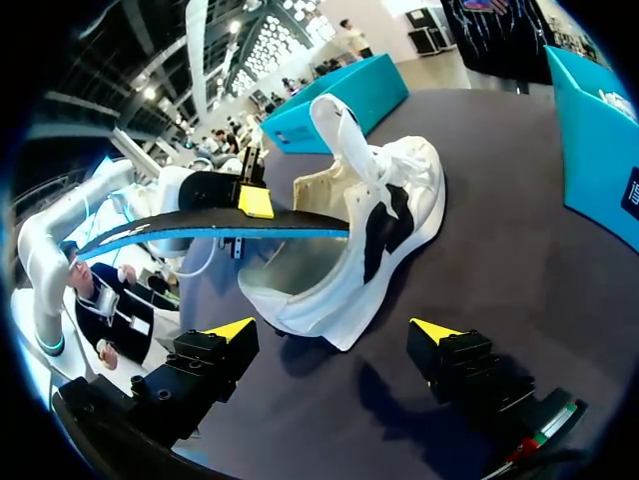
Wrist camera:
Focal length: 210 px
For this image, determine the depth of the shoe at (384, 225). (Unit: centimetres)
18 centimeters
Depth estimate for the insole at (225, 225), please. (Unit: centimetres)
11 centimeters
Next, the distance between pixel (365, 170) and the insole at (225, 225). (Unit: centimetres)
12 centimeters
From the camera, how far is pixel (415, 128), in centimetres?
35 centimeters
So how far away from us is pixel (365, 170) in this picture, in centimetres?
17 centimeters
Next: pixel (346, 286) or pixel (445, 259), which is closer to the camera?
Pixel (346, 286)
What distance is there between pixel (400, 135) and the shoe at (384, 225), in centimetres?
28 centimeters
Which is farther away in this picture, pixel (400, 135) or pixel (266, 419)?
Pixel (400, 135)
